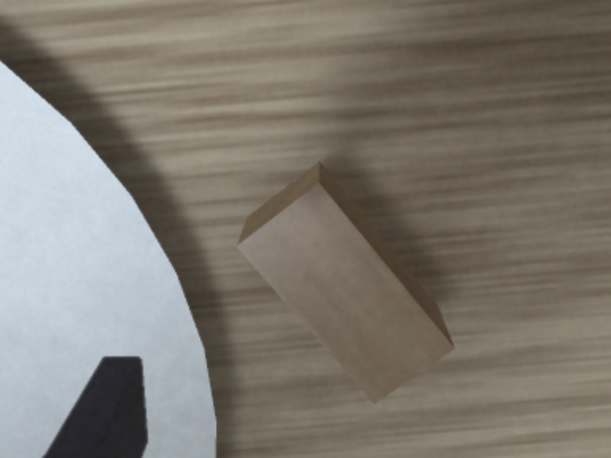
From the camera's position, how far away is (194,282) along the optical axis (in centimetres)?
19.2

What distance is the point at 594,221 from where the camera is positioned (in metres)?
0.183

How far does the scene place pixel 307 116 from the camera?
176 millimetres

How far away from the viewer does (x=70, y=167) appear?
6.55 inches

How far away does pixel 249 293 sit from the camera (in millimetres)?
192

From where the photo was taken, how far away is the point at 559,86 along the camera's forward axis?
0.171 metres

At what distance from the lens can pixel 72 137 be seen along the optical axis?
0.163m

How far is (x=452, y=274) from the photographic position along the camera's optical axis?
18.9cm

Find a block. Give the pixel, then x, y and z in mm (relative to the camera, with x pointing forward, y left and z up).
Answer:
[346, 283], at (164, -10, -13)
